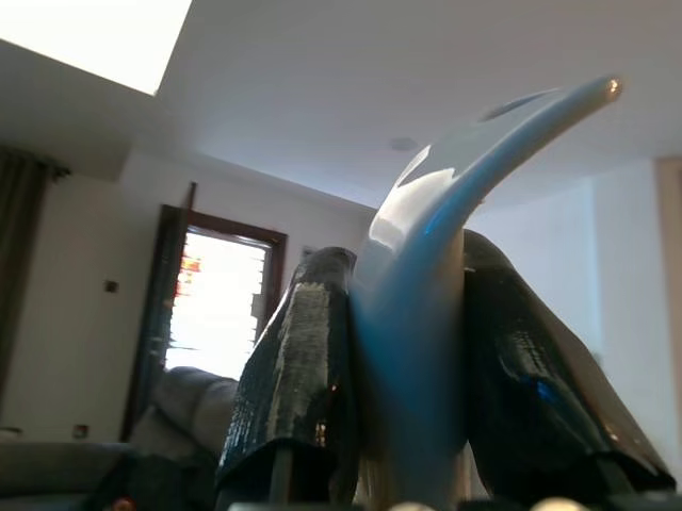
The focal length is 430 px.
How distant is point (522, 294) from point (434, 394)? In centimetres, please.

They're about 2.1 cm apart.

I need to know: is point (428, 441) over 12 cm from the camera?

No

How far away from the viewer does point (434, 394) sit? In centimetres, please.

Estimated at 6.7 cm.

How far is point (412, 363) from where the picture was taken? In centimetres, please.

6.5 cm from the camera.

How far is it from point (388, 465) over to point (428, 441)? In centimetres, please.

Somewhere around 0.9 cm.

